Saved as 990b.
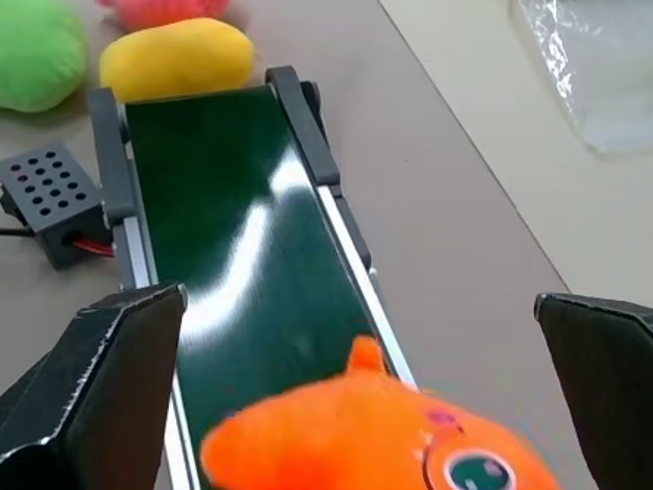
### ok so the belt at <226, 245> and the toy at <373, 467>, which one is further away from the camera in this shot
My answer is the belt.

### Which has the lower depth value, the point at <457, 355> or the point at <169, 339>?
That would be the point at <169, 339>.

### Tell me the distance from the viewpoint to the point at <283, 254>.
Close to 24.3 cm.

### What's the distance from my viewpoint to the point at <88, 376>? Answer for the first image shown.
Estimated at 6.4 cm.

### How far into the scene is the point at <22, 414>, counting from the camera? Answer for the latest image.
Its depth is about 6.0 cm.

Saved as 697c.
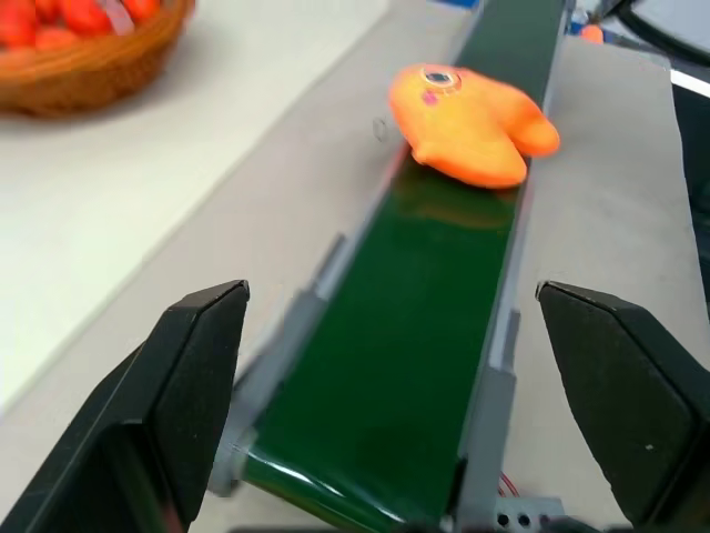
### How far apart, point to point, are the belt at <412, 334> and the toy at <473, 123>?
Approximately 13.8 cm.

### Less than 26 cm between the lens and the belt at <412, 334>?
yes

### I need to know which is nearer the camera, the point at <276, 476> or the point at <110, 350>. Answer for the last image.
The point at <276, 476>, I think.

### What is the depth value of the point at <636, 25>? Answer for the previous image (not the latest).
Roughly 49.7 cm from the viewpoint.

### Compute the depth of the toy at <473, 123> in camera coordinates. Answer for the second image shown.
Approximately 25.6 cm.

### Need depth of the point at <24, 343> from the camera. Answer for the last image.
25.3 cm.

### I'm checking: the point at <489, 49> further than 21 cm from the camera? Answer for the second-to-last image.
yes

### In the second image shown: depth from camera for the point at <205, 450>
Looks like 7.5 cm.

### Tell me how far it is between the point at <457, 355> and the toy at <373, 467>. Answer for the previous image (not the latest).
~14.6 cm

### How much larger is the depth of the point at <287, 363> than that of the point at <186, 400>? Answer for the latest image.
Approximately 11.1 cm.

